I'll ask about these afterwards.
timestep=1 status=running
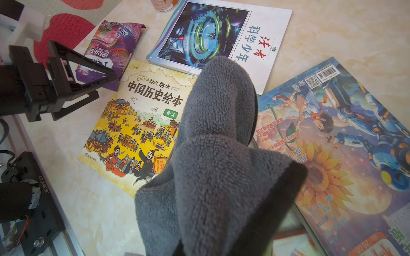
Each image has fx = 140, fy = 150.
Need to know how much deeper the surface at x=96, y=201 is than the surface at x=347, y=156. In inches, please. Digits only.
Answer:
2.1
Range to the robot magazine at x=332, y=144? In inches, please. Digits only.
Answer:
8.4
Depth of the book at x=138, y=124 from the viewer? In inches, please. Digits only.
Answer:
11.4
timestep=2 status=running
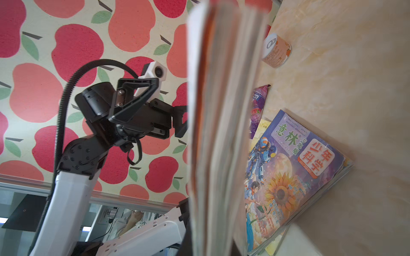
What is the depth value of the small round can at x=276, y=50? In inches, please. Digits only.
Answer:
16.0
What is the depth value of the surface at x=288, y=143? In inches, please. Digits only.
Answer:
12.2
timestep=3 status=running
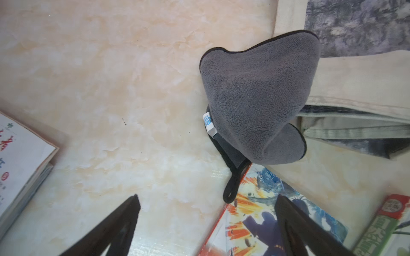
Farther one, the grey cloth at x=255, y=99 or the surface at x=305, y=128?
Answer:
surface at x=305, y=128
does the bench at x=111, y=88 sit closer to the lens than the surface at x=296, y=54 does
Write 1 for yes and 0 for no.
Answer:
0
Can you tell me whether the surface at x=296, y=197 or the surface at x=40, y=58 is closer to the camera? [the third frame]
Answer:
surface at x=296, y=197
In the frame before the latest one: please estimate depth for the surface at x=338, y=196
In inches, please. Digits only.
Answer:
8.8
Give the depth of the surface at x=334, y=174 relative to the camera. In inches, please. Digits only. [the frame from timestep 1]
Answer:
8.0
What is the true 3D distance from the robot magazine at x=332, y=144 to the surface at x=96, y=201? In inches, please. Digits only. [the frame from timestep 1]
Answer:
15.9
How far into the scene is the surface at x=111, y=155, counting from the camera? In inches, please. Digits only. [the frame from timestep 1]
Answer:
11.0
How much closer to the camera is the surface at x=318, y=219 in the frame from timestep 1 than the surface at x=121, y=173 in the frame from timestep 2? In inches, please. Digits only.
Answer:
17.0
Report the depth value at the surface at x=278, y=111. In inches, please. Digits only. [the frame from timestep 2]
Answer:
14.3
